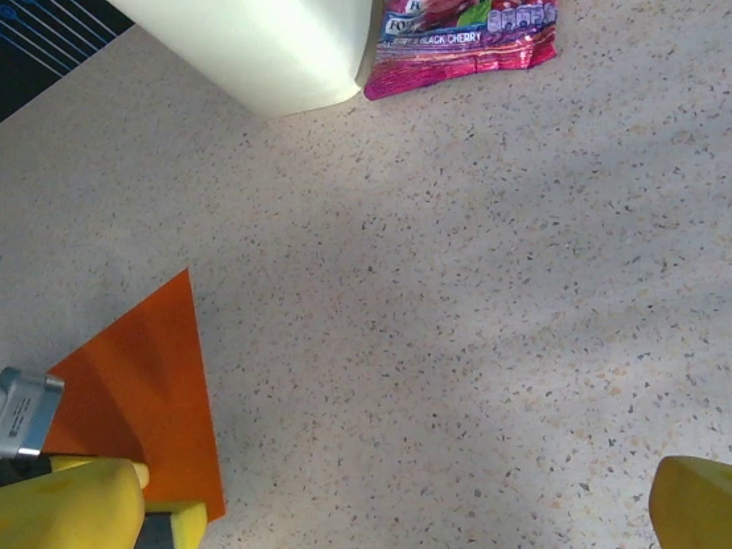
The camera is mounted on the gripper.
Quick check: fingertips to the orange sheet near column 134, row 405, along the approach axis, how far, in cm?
About 25.0 cm.
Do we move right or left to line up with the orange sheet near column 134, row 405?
Left.
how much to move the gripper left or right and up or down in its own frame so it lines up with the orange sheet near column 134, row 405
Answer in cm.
19.8 cm left, 18.3 cm down.
